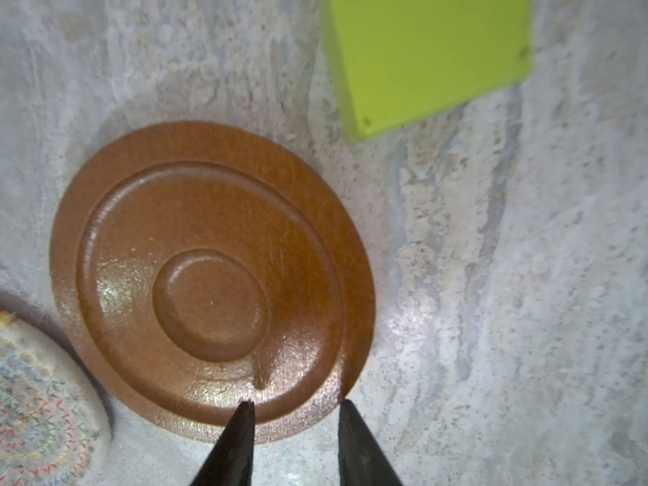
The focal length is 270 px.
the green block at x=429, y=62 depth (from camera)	5.2 cm
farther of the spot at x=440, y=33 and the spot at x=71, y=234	the spot at x=71, y=234
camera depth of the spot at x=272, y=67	7.9 cm
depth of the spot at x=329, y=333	9.4 cm
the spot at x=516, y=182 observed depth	8.9 cm
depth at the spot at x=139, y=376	9.9 cm
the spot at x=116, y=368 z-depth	9.7 cm
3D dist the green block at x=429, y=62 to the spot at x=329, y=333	7.4 cm
